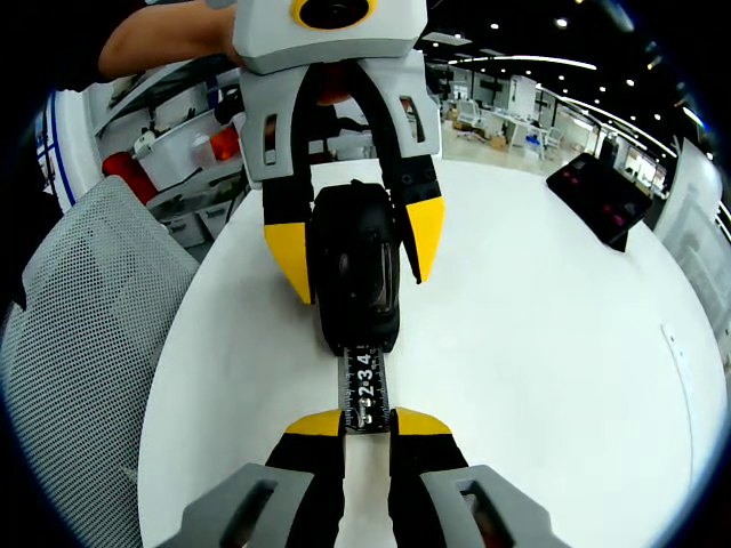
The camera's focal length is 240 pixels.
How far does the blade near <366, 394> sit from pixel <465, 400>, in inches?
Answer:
approx. 2.4 in
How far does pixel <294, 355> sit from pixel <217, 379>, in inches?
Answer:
approx. 2.4 in
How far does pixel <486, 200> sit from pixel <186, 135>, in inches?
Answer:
approx. 45.8 in
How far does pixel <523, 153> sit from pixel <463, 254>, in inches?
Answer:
approx. 169.3 in
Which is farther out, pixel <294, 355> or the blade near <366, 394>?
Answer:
pixel <294, 355>
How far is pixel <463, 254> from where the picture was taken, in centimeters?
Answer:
approx. 21.2 cm
